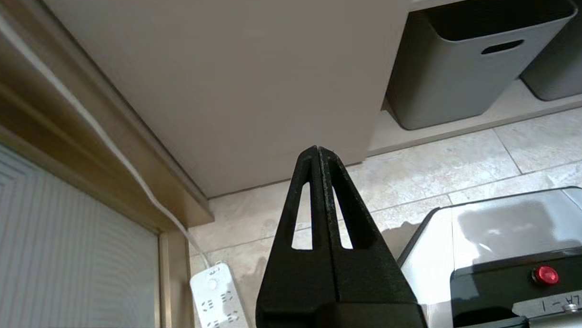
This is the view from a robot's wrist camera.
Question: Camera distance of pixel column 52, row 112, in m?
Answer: It's roughly 0.360 m from the lens.

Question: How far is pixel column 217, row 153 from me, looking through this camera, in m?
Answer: I'd estimate 0.605 m.

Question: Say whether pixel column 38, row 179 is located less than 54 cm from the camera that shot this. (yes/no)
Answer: yes

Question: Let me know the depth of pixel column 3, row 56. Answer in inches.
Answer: The depth is 11.4 in.

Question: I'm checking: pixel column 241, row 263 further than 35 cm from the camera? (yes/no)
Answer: yes

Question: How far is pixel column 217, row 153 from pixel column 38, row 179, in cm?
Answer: roughly 28.9 cm

